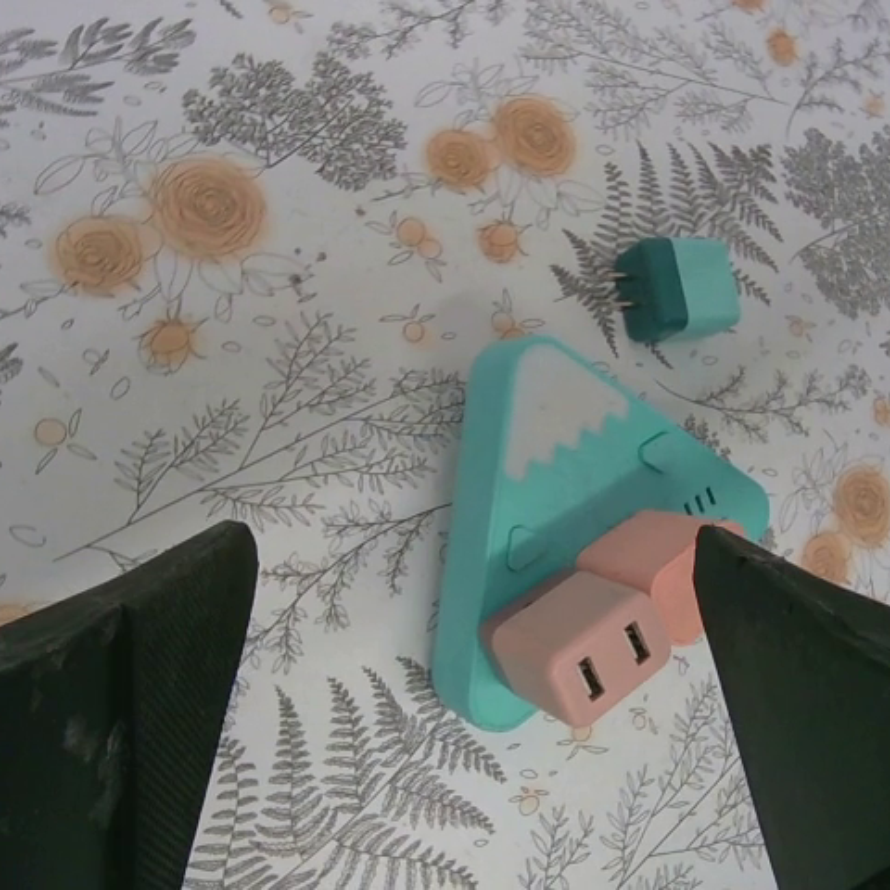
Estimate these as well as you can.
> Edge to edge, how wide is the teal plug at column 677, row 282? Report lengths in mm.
51 mm
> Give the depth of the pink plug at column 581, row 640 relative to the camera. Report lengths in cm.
20.2 cm
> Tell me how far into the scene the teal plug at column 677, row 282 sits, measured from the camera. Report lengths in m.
0.304 m
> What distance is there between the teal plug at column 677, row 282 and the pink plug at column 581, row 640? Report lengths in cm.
16.9 cm
